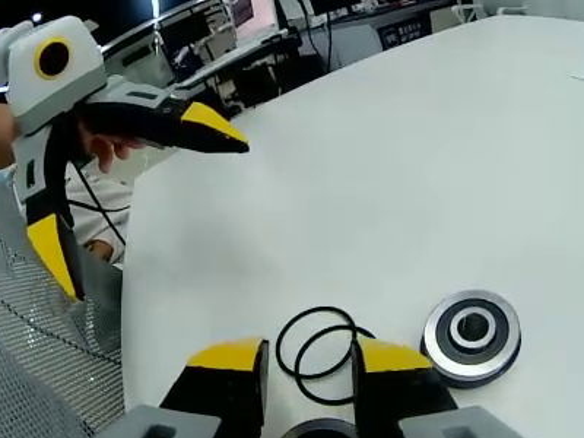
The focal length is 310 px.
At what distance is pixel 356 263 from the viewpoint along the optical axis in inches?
7.20

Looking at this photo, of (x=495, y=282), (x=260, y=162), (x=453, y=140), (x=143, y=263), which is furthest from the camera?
(x=260, y=162)

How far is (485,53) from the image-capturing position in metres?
0.41

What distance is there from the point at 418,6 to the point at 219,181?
1.99 m

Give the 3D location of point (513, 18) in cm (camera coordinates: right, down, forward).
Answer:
(68.3, -60.2, 61.3)

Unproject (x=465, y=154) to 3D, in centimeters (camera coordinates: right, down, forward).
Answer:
(14.3, -5.2, 22.3)

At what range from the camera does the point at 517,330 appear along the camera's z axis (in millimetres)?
94

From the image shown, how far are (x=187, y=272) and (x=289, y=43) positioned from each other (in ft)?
2.02

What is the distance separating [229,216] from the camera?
0.923ft

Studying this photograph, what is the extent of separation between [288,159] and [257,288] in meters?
0.17

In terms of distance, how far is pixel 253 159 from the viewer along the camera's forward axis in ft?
1.21

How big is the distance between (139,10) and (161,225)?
186.56 inches

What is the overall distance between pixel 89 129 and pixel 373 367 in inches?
9.39

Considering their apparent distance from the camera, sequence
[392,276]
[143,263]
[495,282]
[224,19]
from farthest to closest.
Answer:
1. [224,19]
2. [143,263]
3. [392,276]
4. [495,282]

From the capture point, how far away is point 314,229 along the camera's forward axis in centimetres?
22.3

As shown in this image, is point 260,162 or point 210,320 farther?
point 260,162

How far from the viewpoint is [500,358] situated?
90 mm

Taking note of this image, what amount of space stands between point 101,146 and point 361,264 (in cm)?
22.4

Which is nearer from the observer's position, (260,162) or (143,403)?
(143,403)

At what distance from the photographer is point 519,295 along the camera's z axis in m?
0.12

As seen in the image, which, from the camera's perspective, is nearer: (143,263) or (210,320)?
(210,320)

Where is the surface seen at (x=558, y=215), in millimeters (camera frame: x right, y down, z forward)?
(164, 2, 139)

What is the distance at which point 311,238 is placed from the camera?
0.709 feet
